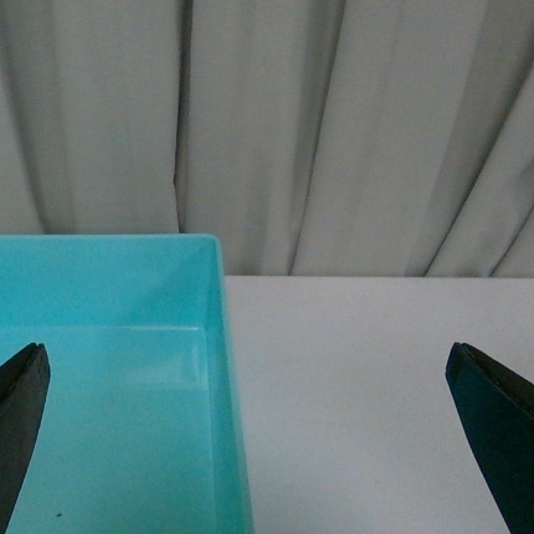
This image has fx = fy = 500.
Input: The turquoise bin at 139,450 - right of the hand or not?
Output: No
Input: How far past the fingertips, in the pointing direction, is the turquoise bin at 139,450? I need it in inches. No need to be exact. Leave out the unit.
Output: 7
